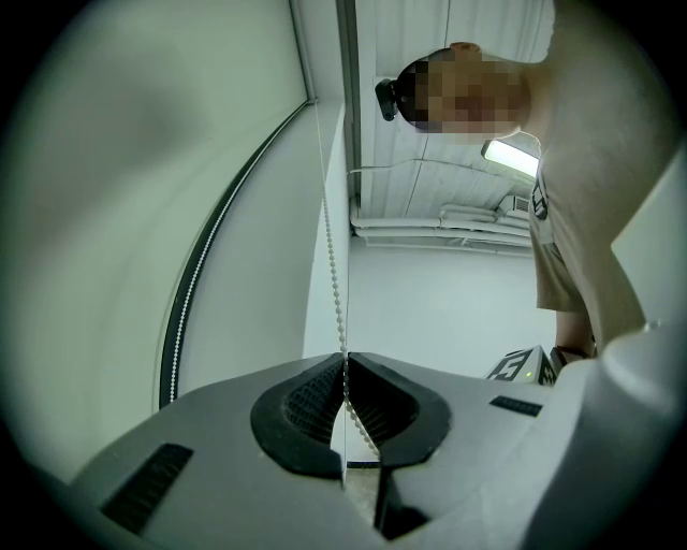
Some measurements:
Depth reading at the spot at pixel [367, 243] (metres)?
2.03 metres
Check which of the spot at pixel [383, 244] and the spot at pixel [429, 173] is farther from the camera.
The spot at pixel [383, 244]
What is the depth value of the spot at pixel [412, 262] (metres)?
1.94 metres
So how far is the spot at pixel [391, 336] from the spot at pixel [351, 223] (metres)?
1.32 metres
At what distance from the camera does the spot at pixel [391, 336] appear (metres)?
1.60 metres
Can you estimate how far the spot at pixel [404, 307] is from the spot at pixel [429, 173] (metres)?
1.48 metres
